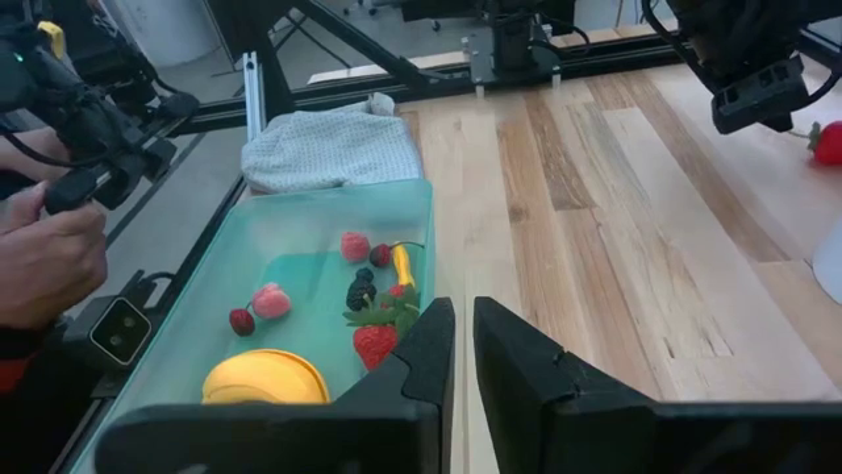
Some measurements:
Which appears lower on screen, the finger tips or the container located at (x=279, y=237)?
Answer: the finger tips
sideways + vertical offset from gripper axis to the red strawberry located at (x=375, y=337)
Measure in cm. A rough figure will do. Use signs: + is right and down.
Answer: (-4, 9)
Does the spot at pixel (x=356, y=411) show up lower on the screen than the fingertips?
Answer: yes
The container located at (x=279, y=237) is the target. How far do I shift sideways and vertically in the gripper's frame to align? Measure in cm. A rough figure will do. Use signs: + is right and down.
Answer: (-15, 9)
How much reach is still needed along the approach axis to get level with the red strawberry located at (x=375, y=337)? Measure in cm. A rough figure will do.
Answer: 12
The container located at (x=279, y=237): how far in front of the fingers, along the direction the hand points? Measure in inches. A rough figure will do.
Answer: 12
